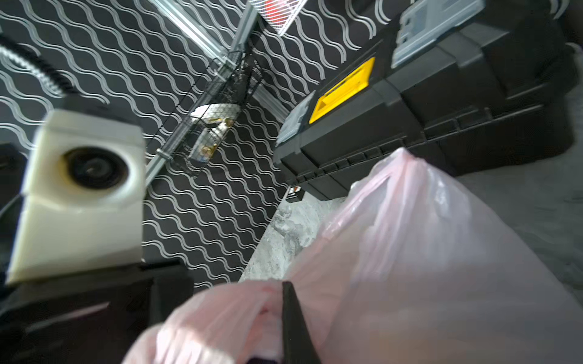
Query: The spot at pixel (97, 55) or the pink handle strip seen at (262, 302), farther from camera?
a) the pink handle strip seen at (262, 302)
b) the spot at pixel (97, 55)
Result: b
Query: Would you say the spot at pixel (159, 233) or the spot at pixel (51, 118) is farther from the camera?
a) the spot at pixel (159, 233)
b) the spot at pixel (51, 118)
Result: a
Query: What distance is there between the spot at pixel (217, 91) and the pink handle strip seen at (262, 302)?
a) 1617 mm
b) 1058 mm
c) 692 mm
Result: c
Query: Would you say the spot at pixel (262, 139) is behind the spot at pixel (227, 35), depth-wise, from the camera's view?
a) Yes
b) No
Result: a
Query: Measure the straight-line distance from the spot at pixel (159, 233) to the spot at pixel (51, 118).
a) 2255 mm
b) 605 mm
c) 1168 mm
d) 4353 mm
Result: b
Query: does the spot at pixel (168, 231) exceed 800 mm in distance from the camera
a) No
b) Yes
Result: a
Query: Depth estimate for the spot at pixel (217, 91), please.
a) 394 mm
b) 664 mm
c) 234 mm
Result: b
